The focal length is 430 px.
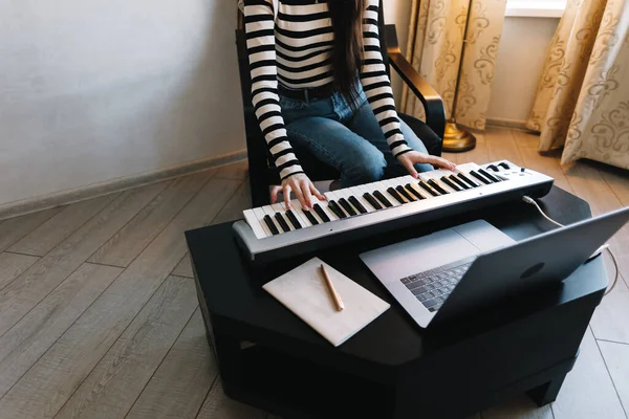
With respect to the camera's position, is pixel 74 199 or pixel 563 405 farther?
pixel 74 199

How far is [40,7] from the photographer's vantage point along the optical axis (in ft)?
4.96

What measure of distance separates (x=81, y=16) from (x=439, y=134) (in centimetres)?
136

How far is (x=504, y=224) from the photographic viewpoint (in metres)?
0.98

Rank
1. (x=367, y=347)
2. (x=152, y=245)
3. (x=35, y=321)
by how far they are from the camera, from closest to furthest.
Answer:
(x=367, y=347) < (x=35, y=321) < (x=152, y=245)

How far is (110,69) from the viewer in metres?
1.72

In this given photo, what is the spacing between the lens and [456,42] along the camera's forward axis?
2.28 metres

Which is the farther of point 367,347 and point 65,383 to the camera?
point 65,383

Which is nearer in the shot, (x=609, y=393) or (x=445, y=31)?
(x=609, y=393)

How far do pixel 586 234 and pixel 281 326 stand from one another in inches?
20.1

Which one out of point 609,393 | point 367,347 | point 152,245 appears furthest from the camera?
point 152,245

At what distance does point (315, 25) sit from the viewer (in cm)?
122

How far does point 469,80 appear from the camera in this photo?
94.1 inches

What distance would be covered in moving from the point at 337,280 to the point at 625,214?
1.58 feet

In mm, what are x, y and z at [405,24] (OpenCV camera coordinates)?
(498, -1016, 2373)

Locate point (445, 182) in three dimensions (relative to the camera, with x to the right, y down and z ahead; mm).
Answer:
(312, -64, 1032)

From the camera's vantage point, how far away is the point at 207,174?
2092 mm

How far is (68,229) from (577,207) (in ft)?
5.61

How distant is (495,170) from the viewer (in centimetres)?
109

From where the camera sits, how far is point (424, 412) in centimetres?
80

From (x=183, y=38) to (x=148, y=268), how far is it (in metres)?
0.99

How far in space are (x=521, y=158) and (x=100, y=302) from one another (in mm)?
2035

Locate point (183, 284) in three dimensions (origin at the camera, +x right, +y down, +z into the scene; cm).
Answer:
(-42, 24, 141)
